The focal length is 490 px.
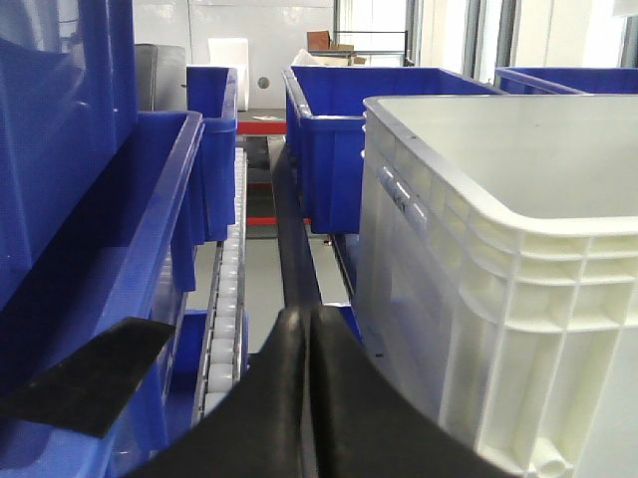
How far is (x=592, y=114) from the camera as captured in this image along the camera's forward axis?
1.629 feet

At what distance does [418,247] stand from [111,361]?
0.217m

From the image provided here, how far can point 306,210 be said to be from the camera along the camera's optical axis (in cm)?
70.1

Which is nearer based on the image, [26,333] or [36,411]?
[36,411]

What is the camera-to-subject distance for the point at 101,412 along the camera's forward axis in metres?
0.154

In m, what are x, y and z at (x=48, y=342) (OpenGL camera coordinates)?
(-0.229, -0.112, -0.441)

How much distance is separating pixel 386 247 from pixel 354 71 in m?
0.722

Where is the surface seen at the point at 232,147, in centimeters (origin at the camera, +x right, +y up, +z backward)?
(-9.1, 8.4, -60.6)

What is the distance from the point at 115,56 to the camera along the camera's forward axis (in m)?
0.432

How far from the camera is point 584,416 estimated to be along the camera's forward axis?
249 millimetres

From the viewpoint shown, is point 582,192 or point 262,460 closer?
point 262,460

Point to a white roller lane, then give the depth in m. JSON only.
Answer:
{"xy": [227, 300], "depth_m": 0.530}

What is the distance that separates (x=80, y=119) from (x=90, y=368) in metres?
0.233

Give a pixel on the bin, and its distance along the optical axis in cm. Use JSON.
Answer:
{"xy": [498, 259], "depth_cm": 22.2}

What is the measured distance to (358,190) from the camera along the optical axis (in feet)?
2.205

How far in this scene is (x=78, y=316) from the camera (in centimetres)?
46.9

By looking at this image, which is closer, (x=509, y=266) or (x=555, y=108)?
(x=509, y=266)

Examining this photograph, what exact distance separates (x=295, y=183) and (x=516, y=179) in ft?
1.240

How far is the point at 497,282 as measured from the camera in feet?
0.744
